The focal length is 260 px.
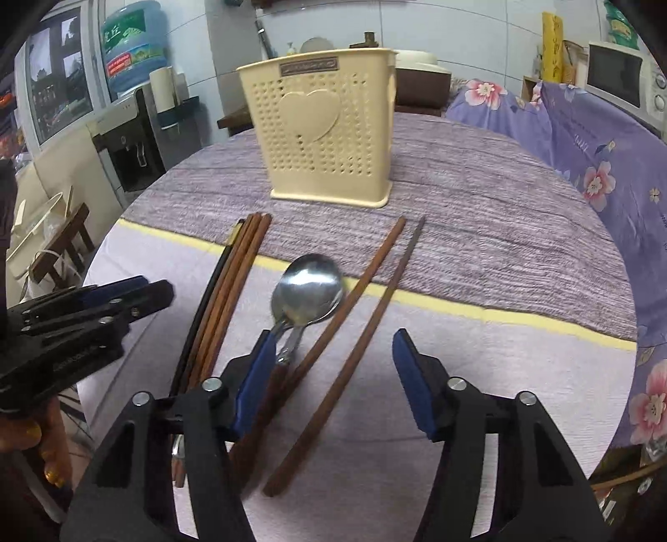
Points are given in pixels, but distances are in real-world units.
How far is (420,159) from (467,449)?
36.1 cm

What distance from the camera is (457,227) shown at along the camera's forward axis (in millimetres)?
222

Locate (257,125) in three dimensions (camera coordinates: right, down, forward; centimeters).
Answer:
(-7.7, -14.2, 21.8)

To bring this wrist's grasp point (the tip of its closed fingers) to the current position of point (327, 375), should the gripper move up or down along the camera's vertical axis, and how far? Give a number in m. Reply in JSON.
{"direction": "down", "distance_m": 0.025}

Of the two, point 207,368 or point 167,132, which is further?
point 167,132

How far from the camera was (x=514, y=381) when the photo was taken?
0.384ft

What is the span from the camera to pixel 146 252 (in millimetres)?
241

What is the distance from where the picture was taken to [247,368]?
90mm

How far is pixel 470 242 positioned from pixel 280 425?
20.4 centimetres

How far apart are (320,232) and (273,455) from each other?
0.18m

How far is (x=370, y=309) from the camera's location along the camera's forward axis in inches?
6.65

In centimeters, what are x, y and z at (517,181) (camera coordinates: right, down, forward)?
(26.0, -12.4, 28.3)

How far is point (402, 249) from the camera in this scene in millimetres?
206

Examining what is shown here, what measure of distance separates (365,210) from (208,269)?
6.27 inches

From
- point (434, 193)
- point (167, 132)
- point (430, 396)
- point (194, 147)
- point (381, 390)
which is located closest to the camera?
point (430, 396)

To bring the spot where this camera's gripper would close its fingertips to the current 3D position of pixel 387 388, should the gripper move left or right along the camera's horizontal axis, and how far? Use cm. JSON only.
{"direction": "right", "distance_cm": 2.8}

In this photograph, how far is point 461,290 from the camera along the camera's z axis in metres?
0.17

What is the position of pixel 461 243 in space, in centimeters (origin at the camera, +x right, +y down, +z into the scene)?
(11.2, -2.3, 20.6)

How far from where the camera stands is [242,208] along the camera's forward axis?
0.903ft

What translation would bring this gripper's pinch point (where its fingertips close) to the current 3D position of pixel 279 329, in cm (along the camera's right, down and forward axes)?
(-3.7, 0.3, 3.2)

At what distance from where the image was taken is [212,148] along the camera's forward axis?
0.47 metres

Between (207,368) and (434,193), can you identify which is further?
(434,193)

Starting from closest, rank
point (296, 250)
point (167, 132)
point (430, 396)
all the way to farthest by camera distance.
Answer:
point (430, 396) → point (296, 250) → point (167, 132)

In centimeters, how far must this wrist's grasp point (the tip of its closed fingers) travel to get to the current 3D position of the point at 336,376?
2.7

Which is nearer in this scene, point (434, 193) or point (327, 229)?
point (327, 229)

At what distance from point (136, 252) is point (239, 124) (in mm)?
748

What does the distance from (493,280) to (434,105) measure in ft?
2.28
